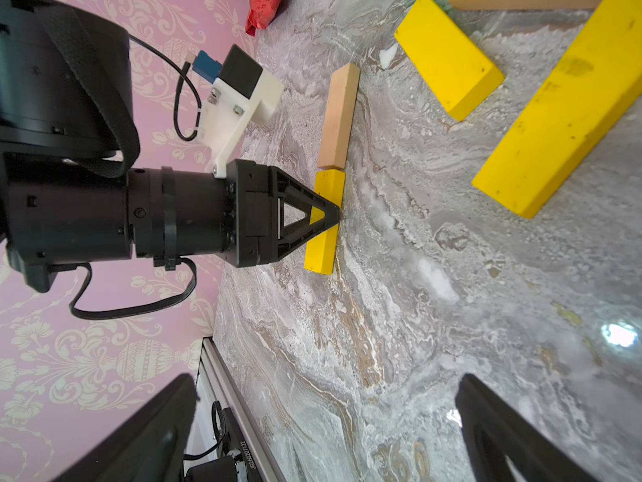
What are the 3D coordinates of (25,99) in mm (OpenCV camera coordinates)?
(-134, -60, 122)

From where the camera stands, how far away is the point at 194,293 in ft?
1.943

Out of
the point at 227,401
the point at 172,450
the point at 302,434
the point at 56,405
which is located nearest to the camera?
the point at 172,450

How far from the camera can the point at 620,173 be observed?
109 millimetres

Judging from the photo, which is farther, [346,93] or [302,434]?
[302,434]

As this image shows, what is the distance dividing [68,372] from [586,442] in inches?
27.48

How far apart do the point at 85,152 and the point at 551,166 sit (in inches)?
8.78

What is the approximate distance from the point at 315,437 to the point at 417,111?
0.892 feet

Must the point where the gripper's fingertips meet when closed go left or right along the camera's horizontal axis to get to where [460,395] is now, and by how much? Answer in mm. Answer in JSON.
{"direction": "right", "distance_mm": 48}

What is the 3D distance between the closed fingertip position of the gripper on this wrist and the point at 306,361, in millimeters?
191

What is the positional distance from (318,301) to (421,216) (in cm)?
13.3

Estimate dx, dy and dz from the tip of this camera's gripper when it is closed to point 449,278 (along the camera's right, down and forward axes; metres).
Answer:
(0.076, -0.028, 0.067)

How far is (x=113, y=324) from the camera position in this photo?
52.1 centimetres

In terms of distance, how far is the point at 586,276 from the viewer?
11.4cm

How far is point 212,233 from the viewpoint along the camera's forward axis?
7.35 inches

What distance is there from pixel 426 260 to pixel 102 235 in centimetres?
19.6

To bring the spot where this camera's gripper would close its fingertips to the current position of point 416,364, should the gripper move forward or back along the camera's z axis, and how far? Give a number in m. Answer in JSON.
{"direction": "forward", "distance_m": 0.079}

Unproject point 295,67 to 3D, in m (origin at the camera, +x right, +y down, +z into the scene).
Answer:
(-0.036, -0.227, 0.375)

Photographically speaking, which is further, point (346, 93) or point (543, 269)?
point (346, 93)

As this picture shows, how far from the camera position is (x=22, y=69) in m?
0.119

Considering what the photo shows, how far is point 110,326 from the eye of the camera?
51.9cm

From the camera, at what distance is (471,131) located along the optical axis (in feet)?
0.531

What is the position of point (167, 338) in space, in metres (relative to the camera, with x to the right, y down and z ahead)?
(-0.324, 0.191, 0.577)

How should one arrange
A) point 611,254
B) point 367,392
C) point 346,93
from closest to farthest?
point 611,254
point 367,392
point 346,93

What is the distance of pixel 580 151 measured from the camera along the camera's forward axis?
11.2 centimetres

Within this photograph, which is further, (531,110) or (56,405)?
(56,405)

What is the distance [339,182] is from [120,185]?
0.165m
